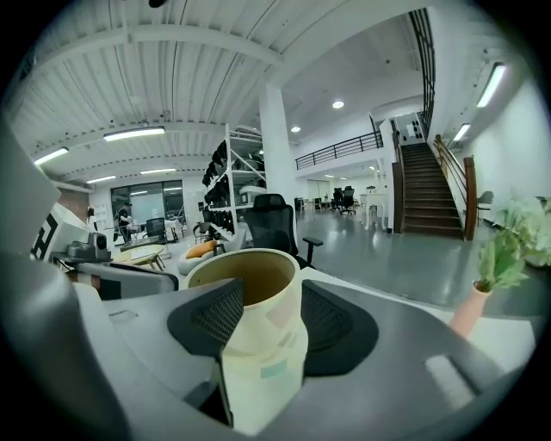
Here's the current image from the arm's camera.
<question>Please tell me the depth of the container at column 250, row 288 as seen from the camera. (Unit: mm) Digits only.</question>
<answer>276</answer>
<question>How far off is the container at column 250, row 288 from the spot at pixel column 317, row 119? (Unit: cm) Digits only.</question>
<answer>738.3</answer>
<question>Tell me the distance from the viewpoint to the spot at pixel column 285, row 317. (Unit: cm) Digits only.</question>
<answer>13.0</answer>
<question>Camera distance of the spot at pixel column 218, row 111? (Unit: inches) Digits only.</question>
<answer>77.0</answer>
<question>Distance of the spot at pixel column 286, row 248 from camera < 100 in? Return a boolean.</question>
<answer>True</answer>
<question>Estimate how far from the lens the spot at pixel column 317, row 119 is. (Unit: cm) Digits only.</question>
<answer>531.1</answer>
